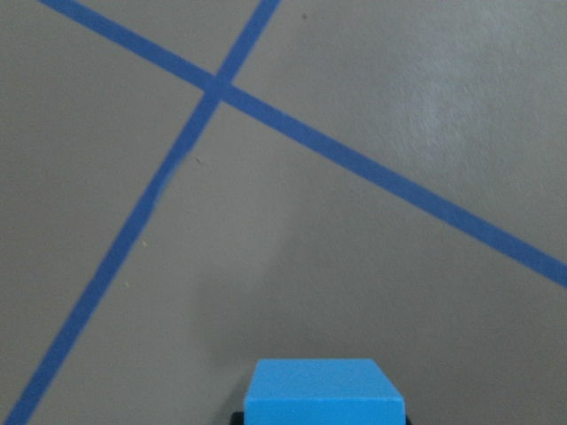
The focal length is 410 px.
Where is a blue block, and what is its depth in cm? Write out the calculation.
Pixel: (330, 391)
Edges: (248, 392), (398, 392)
Span in pixels = 398 - 248 = 150 px
Real span ≈ 5.0 cm
Depth = focal length · real span / span in pixels = 410 · 5.0 / 150 = 13.7 cm
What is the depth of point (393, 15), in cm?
22.5
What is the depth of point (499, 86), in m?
0.216
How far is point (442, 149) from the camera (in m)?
0.212
